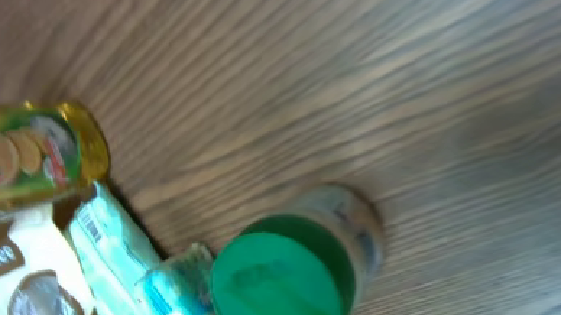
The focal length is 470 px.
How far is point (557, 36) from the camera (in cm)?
22.3
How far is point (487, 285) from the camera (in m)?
0.270
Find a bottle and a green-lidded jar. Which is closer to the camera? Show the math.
Bottle: pixel (22, 155), depth ≈ 26.3 cm
Green-lidded jar: pixel (298, 265), depth ≈ 20.4 cm
Depths: 20.4 < 26.3
Closer to the camera: green-lidded jar
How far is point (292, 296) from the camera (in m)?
0.211
